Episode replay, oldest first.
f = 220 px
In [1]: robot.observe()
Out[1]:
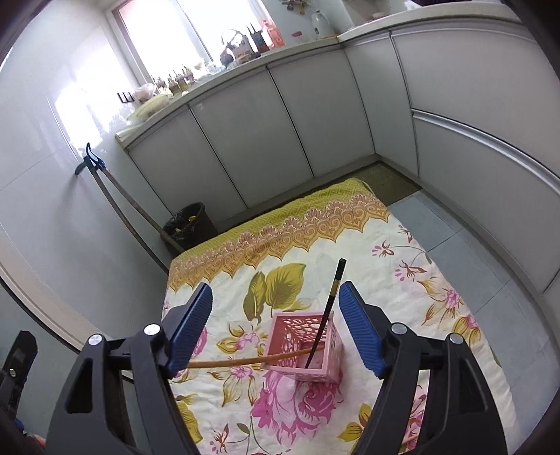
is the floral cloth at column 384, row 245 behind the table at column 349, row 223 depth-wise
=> nope
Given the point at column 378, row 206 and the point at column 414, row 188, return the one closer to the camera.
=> point at column 378, row 206
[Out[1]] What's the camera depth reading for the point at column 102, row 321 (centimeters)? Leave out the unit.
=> 43.3
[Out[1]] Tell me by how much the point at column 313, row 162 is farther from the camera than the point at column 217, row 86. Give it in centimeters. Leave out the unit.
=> 30.9
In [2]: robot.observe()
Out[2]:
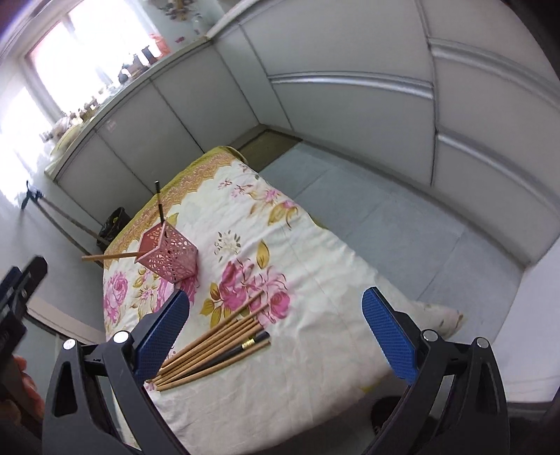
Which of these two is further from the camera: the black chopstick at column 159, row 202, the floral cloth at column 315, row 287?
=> black chopstick
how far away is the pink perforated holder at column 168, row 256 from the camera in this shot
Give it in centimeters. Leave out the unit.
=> 33.6
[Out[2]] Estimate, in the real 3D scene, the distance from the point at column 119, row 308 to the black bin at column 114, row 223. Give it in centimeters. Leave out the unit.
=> 61.7
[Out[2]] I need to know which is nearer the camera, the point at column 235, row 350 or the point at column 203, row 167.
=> point at column 235, row 350
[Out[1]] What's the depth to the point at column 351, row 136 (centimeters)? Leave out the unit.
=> 102.2
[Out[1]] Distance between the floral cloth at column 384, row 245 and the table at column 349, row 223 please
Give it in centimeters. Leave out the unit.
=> 10.0
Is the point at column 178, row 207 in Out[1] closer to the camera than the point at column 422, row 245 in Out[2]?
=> nope
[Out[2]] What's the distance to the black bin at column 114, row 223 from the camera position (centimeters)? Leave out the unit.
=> 84.3
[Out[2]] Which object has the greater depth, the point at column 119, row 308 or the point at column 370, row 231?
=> point at column 370, row 231
